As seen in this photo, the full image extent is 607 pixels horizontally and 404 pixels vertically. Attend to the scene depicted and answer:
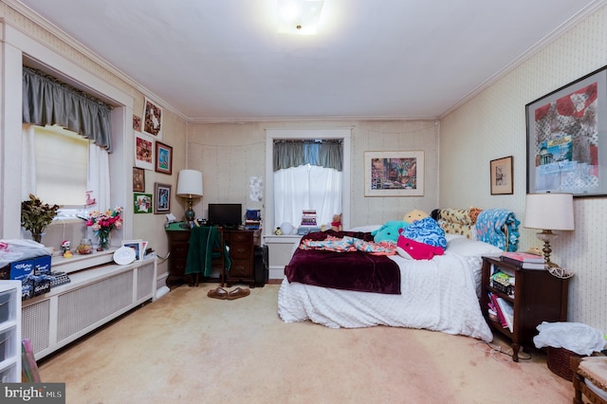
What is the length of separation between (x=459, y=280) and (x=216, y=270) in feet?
10.4

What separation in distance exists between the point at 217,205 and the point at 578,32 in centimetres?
421

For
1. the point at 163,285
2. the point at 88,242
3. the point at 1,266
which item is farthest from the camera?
the point at 163,285

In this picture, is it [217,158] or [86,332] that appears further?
[217,158]

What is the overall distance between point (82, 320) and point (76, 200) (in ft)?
3.87

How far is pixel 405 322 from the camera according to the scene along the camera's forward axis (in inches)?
91.7

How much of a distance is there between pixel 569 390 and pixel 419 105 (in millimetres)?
3218

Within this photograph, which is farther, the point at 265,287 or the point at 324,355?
the point at 265,287

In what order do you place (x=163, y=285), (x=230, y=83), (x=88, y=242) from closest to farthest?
(x=88, y=242) < (x=230, y=83) < (x=163, y=285)

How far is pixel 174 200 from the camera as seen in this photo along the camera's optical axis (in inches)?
151

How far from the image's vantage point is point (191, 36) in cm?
208

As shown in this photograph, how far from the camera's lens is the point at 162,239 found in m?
3.49

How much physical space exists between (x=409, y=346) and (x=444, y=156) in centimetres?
294

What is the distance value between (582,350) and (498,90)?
8.10ft

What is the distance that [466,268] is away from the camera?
2283 mm

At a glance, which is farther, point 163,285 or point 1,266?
point 163,285

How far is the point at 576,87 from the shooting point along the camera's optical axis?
1884mm

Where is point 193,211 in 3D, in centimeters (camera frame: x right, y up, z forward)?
(-181, -15, 413)

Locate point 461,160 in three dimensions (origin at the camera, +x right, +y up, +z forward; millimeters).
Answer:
(2163, 565, 3422)

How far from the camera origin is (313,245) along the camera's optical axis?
9.52 ft

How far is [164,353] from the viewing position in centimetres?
193

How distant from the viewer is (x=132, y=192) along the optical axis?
2.95 meters

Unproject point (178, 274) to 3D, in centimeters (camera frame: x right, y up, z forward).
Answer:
(-177, -103, 354)
